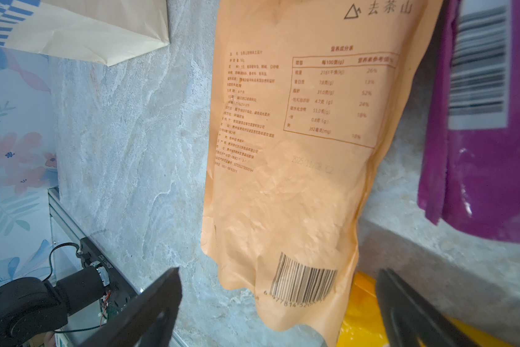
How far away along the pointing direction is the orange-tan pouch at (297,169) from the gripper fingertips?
6.7cm.

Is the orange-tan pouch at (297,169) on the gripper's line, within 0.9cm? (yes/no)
No.

